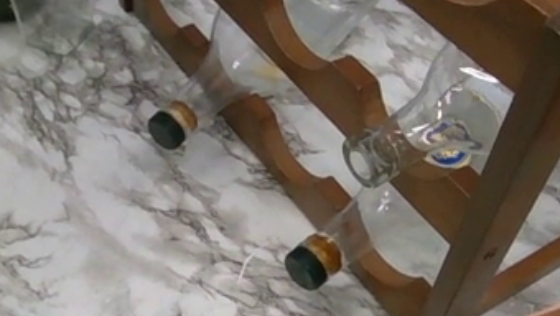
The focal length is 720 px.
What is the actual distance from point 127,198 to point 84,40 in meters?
0.187

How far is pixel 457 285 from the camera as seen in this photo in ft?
1.240

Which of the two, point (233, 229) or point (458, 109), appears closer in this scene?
point (458, 109)

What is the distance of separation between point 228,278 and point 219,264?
0.045ft

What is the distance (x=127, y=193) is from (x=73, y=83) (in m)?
0.134

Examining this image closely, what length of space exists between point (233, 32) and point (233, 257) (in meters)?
0.175

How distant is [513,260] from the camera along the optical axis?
51.1 centimetres

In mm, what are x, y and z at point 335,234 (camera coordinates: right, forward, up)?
(34, 457, -49)

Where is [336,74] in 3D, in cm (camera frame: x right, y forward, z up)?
(3.0, 41.0, 4.5)

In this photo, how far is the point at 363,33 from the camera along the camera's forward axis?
65.7cm

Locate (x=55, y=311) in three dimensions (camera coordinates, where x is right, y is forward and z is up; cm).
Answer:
(-15.6, 47.4, -10.6)

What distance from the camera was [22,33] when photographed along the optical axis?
0.654 m

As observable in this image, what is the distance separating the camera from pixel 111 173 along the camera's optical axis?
0.552 meters

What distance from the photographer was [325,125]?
589mm

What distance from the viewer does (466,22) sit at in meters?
0.303

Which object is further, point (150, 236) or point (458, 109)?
point (150, 236)

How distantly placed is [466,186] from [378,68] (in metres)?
0.282

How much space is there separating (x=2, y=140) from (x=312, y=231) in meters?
0.265

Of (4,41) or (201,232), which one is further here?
(4,41)

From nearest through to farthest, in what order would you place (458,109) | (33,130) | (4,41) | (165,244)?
(458,109) → (165,244) → (33,130) → (4,41)

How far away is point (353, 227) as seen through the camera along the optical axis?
0.459 metres

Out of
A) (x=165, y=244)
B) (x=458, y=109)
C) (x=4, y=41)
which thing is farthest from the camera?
(x=4, y=41)

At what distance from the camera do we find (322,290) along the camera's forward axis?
1.617 feet
